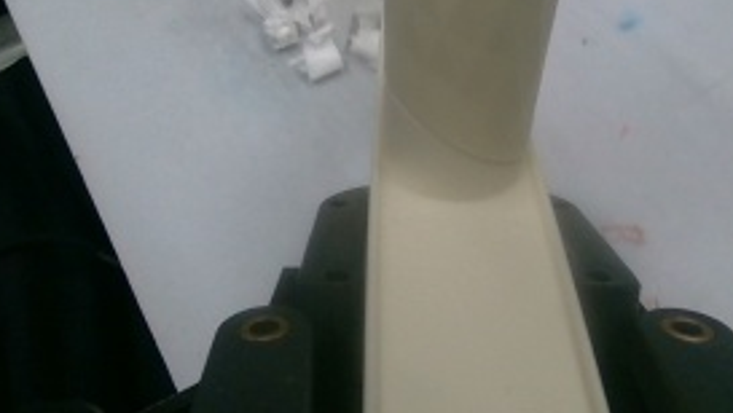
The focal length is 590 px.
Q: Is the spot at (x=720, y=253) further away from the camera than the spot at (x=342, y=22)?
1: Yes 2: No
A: 2: No
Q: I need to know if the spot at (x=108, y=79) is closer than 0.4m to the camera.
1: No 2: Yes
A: 2: Yes
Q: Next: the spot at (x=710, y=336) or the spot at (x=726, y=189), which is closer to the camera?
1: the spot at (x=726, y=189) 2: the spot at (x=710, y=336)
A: 2: the spot at (x=710, y=336)
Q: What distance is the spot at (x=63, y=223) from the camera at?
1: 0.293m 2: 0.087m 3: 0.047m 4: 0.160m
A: 1: 0.293m
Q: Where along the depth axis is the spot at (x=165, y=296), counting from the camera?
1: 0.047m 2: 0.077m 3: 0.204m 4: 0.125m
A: 3: 0.204m
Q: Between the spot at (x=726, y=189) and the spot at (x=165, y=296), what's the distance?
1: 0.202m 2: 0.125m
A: 1: 0.202m
